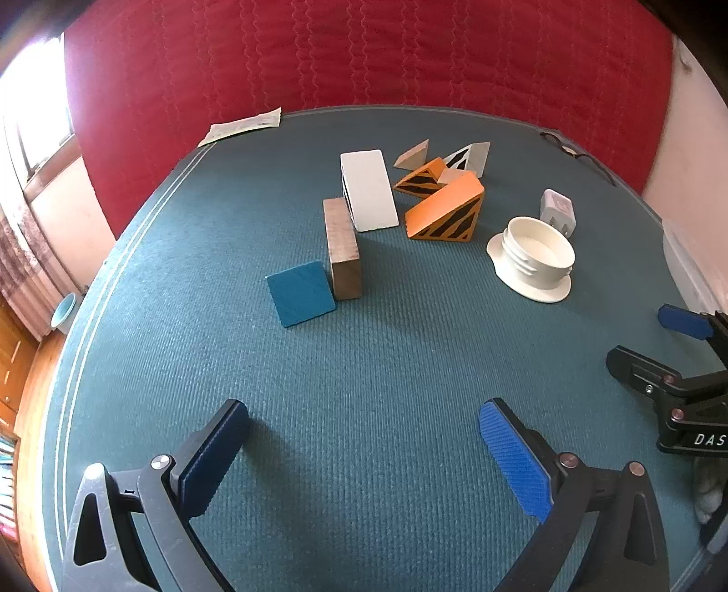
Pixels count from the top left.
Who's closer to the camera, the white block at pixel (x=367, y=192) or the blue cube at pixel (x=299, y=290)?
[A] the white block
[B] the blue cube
B

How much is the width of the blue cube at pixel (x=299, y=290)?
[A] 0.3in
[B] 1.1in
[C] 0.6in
B

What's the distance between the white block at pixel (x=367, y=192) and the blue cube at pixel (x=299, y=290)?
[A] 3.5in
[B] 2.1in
A

